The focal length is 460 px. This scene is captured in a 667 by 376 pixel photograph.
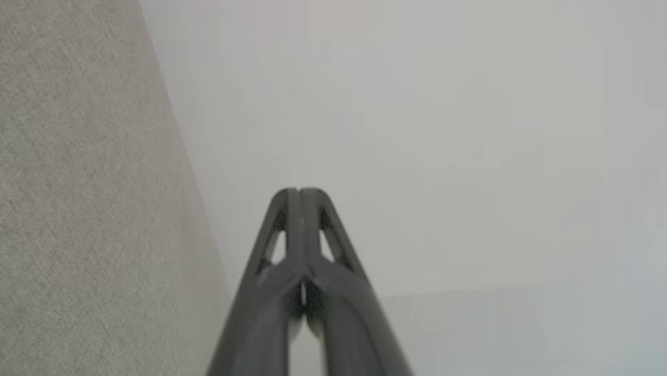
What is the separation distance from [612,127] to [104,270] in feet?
1.892

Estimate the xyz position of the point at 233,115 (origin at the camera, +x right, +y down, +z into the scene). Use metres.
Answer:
(-0.140, -0.101, 0.632)

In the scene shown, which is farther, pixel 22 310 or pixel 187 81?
pixel 187 81

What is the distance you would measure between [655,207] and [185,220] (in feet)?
2.045

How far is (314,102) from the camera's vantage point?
0.606 metres

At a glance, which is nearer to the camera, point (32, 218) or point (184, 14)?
point (32, 218)

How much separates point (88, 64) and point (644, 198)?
2.273 ft

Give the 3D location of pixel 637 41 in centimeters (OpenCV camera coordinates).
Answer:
(32.5, -15.7, 49.7)

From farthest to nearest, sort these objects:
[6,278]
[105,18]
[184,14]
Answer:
[184,14], [105,18], [6,278]

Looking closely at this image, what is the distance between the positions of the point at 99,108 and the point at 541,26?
1.494 feet

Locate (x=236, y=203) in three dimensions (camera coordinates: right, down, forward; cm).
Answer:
(-15.5, 2.2, 73.1)

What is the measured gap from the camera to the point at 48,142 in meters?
0.222

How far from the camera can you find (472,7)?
1.659ft

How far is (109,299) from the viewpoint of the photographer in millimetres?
274

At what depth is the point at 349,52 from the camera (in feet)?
1.829

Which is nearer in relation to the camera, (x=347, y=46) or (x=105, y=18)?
(x=105, y=18)

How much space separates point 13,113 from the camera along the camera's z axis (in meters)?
0.198

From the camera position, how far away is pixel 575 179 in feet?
2.112

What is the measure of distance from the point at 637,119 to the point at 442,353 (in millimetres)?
637

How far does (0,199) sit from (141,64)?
0.632ft

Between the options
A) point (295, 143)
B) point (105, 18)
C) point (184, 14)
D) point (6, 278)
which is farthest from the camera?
point (295, 143)

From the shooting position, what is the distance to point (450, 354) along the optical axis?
1023mm

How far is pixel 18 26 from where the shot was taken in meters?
0.203
